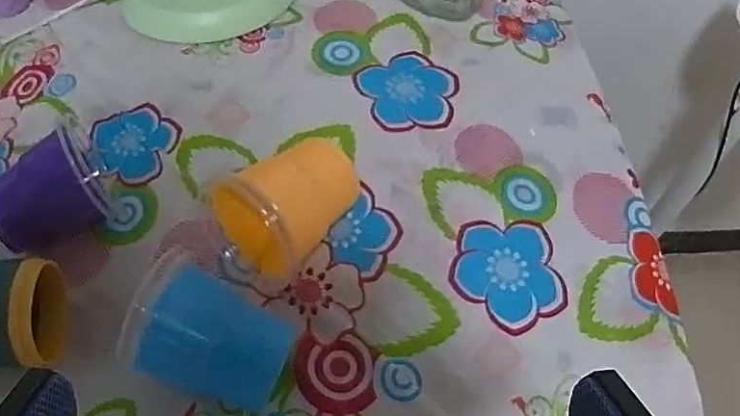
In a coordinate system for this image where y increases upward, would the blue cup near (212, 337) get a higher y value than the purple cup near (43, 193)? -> no
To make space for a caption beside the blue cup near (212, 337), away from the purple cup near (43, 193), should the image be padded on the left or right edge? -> right
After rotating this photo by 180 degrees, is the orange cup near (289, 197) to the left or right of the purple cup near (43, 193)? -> left
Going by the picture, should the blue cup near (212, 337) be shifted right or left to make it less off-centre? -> right
